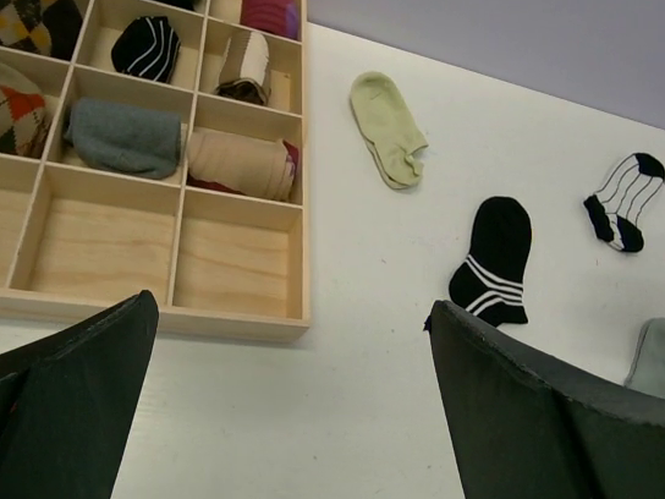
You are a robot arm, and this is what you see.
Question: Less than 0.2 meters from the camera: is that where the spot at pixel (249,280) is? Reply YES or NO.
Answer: NO

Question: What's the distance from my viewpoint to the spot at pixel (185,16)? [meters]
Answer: The distance from the camera to the spot at pixel (185,16) is 0.496 meters.

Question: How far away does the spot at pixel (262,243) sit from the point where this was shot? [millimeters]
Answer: The z-distance from the camera to the spot at pixel (262,243) is 459 millimeters.

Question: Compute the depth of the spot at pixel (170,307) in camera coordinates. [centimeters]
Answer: The spot at pixel (170,307) appears at a camera distance of 35.5 centimeters.

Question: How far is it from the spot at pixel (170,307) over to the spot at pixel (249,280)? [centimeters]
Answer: From the spot at pixel (170,307) to the spot at pixel (249,280) it is 9.6 centimeters.

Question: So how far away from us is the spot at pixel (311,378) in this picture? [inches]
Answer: In this image, the depth of the spot at pixel (311,378) is roughly 16.7 inches.

